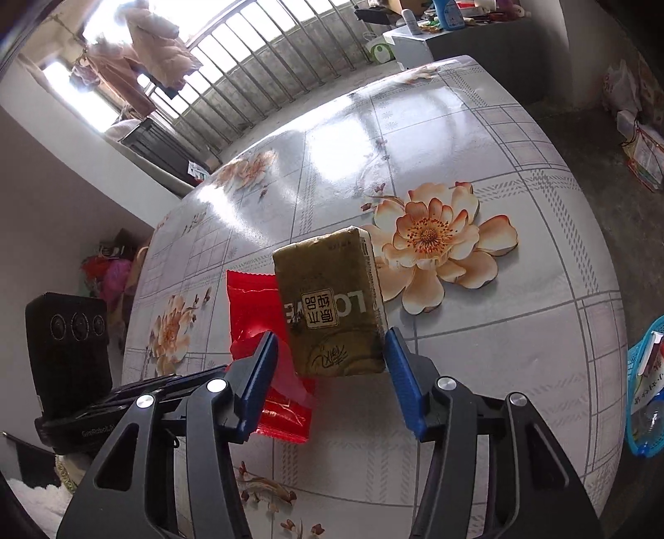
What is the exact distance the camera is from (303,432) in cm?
13.3

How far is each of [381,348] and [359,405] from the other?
4.7 cm

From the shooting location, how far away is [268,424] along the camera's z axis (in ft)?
0.43

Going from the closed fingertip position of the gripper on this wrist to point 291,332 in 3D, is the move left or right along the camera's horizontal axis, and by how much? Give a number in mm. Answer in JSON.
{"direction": "left", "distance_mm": 20}

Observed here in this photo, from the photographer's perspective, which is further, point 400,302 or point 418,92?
point 418,92

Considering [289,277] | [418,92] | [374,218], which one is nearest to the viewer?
[289,277]

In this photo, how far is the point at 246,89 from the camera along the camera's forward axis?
5.461ft

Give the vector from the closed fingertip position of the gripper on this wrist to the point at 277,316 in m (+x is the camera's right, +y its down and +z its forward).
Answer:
(-0.032, -0.011, 0.018)

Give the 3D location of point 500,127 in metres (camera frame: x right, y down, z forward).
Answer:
(0.149, -0.128, 0.157)

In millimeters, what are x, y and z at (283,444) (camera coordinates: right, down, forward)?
(-31, 115, 143)

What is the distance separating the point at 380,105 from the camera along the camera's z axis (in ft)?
0.82

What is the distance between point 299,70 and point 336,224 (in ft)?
7.04

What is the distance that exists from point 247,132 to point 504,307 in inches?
96.50

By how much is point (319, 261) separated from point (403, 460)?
11.4 centimetres

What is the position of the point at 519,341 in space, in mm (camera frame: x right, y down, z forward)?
(98, 34, 102)

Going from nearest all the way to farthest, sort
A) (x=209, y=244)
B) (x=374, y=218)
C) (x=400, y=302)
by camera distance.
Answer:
(x=400, y=302) < (x=374, y=218) < (x=209, y=244)

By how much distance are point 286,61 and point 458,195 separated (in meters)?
2.17

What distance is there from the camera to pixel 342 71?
5.300 feet

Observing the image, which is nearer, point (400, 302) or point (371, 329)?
point (371, 329)

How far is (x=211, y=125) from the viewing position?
1.90 metres

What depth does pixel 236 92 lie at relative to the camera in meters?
1.67

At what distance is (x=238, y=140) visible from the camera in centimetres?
203.3

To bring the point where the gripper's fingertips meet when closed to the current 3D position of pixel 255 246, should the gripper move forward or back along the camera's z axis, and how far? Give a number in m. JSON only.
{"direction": "forward", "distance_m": 0.119}

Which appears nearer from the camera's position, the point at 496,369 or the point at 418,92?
the point at 496,369

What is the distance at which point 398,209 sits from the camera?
0.18 m

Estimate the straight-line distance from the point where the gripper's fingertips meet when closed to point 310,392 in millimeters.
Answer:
43
